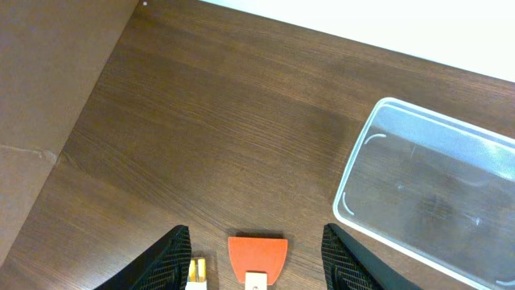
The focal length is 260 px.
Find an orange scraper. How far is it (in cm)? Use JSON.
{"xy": [256, 253], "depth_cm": 42.5}
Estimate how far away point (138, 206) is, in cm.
48.7
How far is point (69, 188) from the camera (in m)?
0.516
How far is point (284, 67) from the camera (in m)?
0.505
